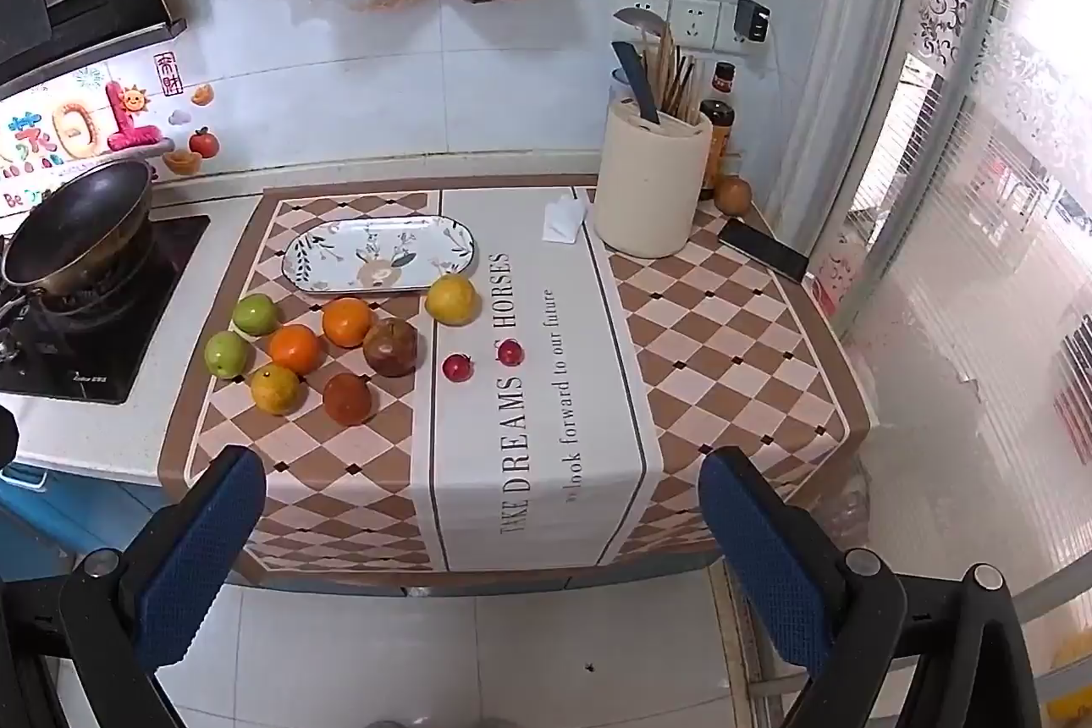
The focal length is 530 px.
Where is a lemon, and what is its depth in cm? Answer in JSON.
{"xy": [454, 300], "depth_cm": 63.4}
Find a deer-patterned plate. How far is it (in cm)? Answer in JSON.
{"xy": [360, 254], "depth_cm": 75.6}
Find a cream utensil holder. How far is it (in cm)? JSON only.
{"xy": [652, 166], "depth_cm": 64.8}
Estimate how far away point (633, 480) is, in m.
0.529
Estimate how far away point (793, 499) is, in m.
0.639
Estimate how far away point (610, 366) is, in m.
0.618
